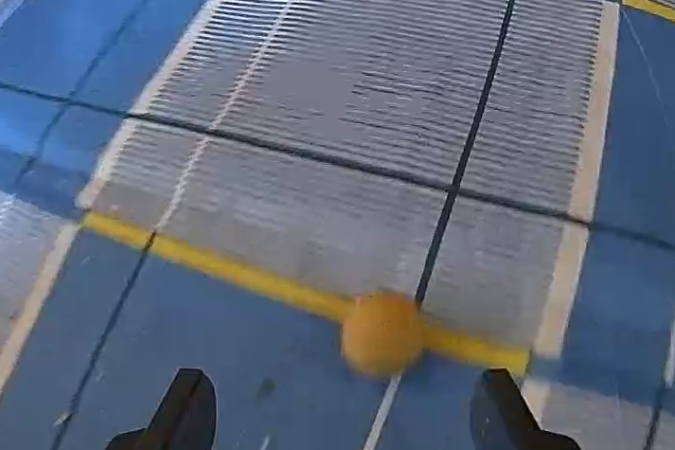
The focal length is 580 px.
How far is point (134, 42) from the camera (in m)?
0.25
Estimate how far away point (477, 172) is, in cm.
18.7
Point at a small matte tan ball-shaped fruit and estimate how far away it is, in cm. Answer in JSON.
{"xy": [382, 326], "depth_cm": 15.4}
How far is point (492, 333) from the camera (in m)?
0.16
